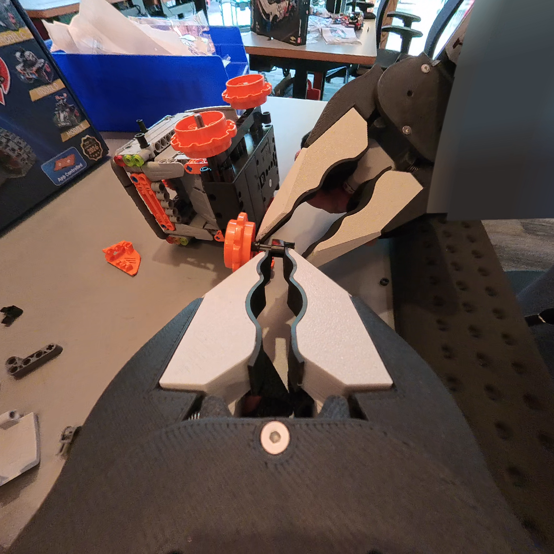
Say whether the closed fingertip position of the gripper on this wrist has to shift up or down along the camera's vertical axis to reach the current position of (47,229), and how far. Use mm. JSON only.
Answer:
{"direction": "up", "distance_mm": 38}

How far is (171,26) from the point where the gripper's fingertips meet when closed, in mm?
543

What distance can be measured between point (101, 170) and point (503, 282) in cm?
49.6

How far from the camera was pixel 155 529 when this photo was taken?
0.038m

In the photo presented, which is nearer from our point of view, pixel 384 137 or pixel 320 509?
pixel 320 509

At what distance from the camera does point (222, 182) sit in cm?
16.1

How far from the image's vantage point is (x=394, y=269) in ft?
0.741

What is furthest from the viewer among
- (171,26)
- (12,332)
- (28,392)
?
(171,26)

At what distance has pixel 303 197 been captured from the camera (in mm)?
142

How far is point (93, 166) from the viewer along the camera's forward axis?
34.0cm

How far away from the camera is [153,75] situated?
1.095 ft

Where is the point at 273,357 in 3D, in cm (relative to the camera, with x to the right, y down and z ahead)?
(-0.2, 6.4, 18.4)

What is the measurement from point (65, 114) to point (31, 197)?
4.39 inches

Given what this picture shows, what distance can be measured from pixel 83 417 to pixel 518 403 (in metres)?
0.288

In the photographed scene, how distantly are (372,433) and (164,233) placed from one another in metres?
0.240

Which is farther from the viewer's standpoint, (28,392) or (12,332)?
(12,332)

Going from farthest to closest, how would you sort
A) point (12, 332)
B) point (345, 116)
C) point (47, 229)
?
point (47, 229) → point (12, 332) → point (345, 116)

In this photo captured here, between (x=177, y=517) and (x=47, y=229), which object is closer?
(x=177, y=517)

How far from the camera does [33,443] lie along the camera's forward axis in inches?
5.83

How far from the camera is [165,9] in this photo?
2.162m

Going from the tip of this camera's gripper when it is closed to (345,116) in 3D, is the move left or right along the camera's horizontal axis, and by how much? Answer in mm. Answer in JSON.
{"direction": "right", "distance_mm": 43}

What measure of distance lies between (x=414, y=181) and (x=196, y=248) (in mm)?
204

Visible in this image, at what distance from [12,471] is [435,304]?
0.307 metres

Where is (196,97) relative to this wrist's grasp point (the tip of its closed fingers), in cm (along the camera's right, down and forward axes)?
(-12.4, -26.1, 20.5)

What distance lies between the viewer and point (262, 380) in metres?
0.169

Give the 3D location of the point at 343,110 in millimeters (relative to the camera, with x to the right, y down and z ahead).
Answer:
(42, -104, 145)

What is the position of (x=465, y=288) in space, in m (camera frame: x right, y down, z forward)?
(0.162, 0.010, 0.199)
